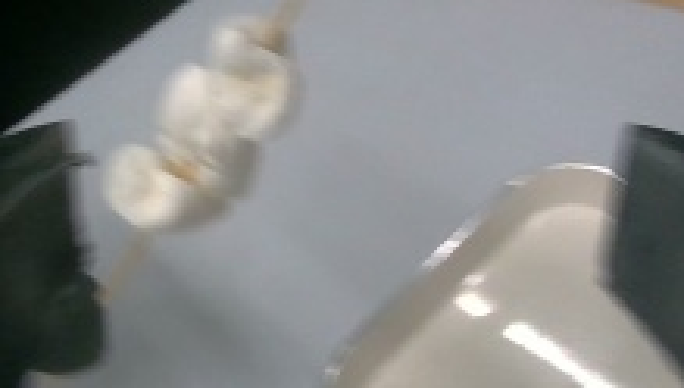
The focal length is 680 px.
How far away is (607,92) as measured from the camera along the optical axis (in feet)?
1.09

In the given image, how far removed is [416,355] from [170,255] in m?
0.14

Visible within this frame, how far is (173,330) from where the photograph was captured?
31.2 centimetres

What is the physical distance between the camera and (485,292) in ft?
0.92

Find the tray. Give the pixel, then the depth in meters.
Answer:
(488,373), 0.260 meters

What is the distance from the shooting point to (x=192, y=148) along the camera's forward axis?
154 mm

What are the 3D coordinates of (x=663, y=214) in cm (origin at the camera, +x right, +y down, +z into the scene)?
(3.9, 0.2, 8.8)

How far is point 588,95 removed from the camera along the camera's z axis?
33.4 cm

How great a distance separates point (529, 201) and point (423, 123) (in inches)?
3.21

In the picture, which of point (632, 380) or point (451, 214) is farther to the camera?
point (451, 214)

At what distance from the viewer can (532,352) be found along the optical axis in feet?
0.85

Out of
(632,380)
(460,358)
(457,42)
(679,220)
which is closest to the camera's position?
(679,220)

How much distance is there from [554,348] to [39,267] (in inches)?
8.64

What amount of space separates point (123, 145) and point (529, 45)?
247 millimetres

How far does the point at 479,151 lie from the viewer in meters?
0.33

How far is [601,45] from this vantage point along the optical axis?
0.35m

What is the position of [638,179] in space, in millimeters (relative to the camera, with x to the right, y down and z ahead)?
(38, -2, 92)

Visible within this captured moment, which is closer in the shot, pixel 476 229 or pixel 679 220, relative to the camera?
pixel 679 220
